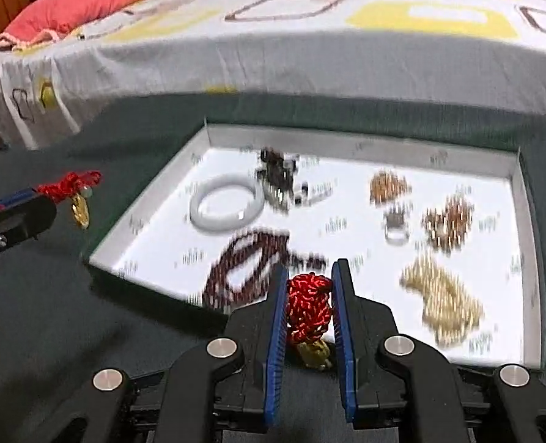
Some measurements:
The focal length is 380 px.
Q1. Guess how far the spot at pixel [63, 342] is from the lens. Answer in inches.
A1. 10.1 inches

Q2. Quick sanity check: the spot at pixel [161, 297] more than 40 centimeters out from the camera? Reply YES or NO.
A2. NO

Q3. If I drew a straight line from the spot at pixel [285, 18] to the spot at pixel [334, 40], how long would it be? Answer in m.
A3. 0.156 meters

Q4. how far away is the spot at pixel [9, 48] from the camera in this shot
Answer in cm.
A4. 99.0 centimeters

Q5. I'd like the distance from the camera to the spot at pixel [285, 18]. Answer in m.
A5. 0.577 meters

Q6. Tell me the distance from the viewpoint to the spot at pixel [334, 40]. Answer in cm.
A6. 47.3 centimeters

